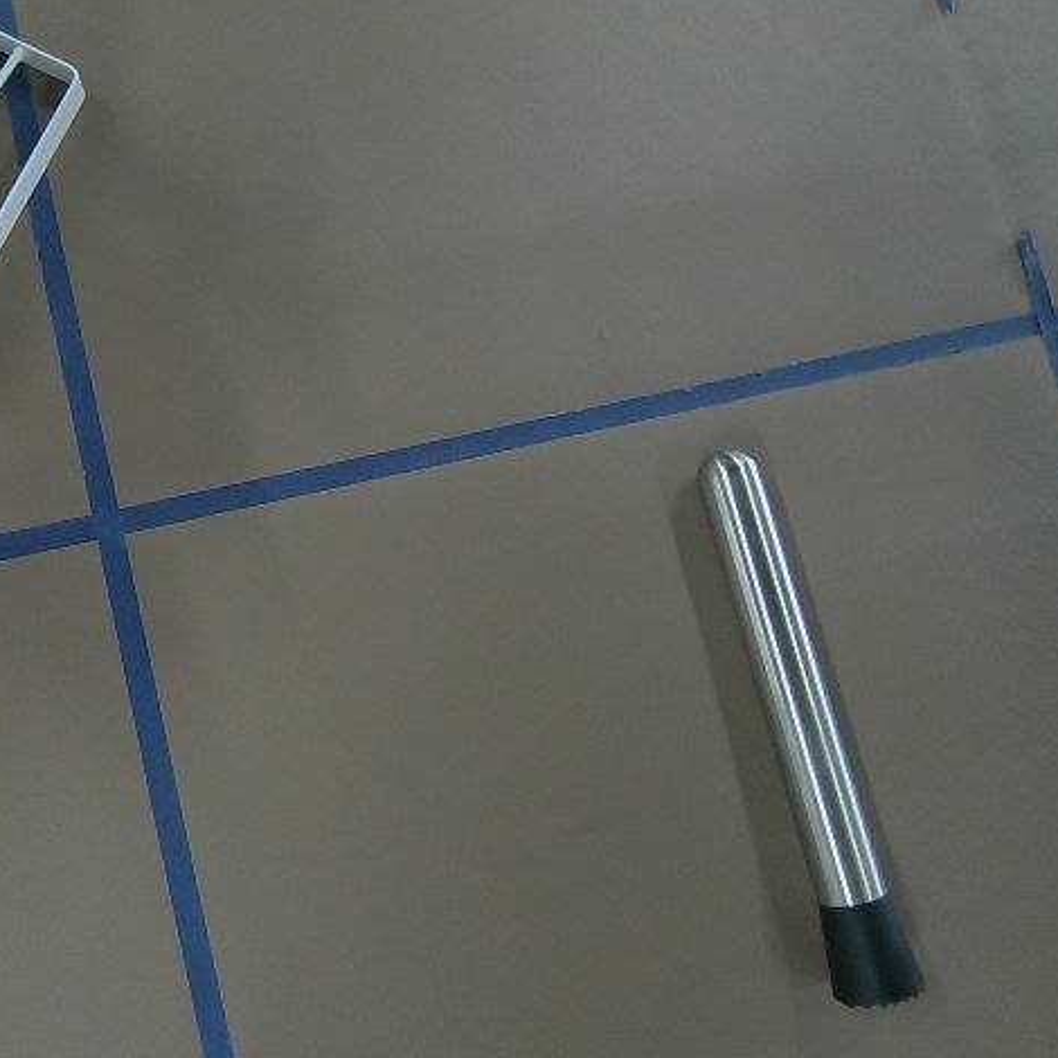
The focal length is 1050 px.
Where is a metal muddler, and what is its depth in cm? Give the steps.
Position in the image: (870, 957)
Edges: (716, 454), (882, 1002)
Apparent span = √((882 − 716)² + (1002 − 454)²) = 573 px
Actual span ≈ 20.7 cm
Distance = focal length × actual span ÷ apparent span = 1050 × 20.7 ÷ 573 = 37.9 cm
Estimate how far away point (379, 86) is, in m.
0.427
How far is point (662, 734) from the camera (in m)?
0.402
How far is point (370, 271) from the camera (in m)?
0.415
